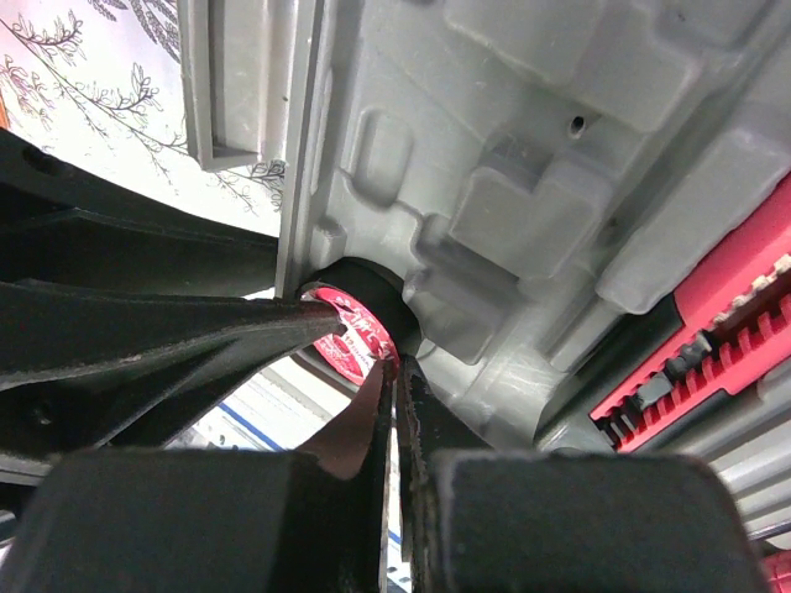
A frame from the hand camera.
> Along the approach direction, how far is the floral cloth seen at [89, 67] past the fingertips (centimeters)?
6.7 centimeters
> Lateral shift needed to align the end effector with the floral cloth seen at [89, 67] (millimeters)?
left 94 millimeters
